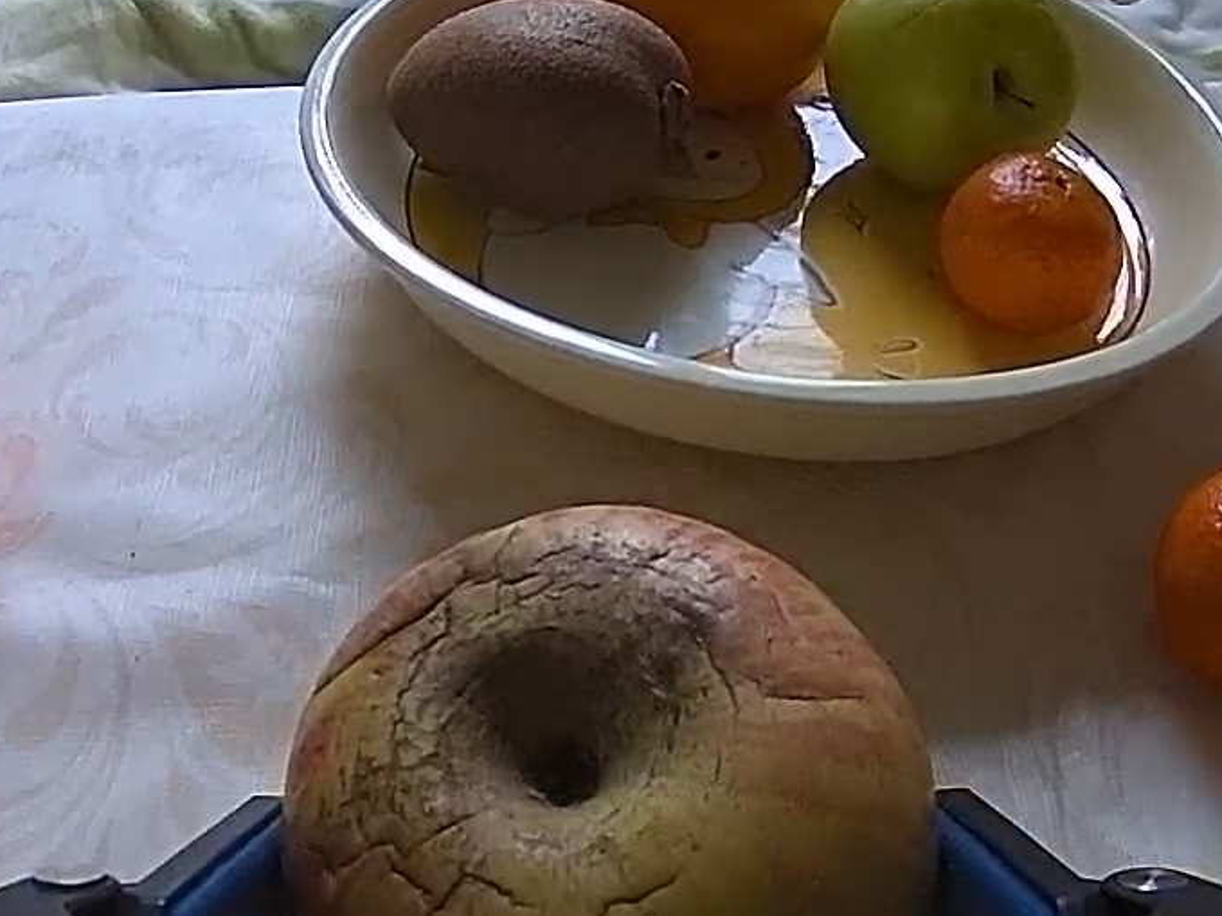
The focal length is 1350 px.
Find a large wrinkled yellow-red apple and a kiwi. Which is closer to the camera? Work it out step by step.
Large wrinkled yellow-red apple: at (607, 843), depth ≈ 11.4 cm
Kiwi: at (540, 99), depth ≈ 24.8 cm
Compare the depths: 11.4 < 24.8
Closer to the camera: large wrinkled yellow-red apple
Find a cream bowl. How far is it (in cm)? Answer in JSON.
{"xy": [1188, 321], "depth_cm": 21.1}
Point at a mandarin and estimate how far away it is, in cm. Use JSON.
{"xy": [1030, 243], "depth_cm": 23.6}
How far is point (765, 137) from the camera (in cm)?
29.8
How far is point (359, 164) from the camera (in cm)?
25.1
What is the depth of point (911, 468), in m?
0.233
